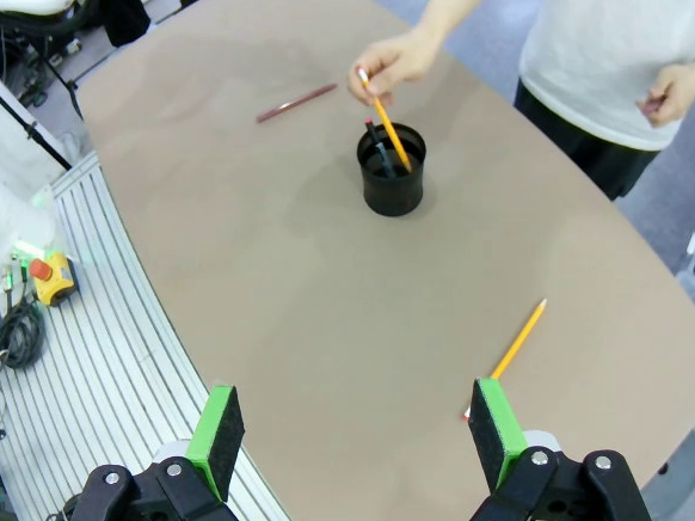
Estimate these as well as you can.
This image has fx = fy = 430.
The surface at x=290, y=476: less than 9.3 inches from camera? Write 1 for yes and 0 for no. 0
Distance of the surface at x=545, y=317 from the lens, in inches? In camera coordinates, the surface at x=545, y=317 has a depth of 20.1 inches.
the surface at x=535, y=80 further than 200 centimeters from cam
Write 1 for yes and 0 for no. 0
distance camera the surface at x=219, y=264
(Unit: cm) Along the camera's viewing axis, the surface at x=219, y=264 is 58.8 centimeters out.
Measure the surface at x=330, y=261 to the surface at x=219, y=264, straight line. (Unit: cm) The straight-line distance between the surface at x=330, y=261 and the surface at x=219, y=264 is 15.7 centimeters.
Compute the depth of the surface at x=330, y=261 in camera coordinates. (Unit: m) Measured from the camera, the surface at x=330, y=261 is 0.571 meters away.
